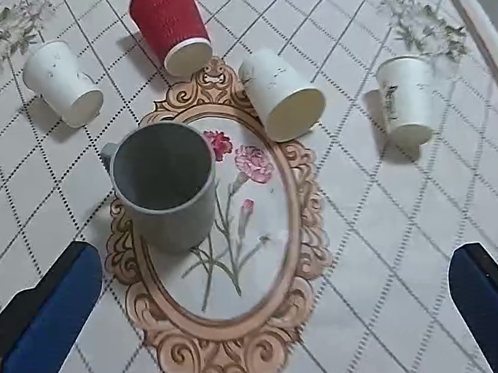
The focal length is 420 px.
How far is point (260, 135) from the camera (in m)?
0.468
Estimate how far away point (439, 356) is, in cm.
33.4
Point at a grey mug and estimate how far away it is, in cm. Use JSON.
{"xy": [162, 168], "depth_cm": 35.9}
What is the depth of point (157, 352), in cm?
31.9
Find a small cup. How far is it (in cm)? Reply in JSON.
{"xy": [286, 101], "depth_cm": 42.0}
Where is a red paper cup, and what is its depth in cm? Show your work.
Position in the image: (166, 15)
Edge pixels: (147, 41), (198, 11)
Size in the image = sqrt((198 - 147)^2 + (41 - 11)^2) = 59 px
True size: about 7.2 cm
Depth = focal length * true size / size in the image = 420 * 7.2 / 59 = 51.3 cm
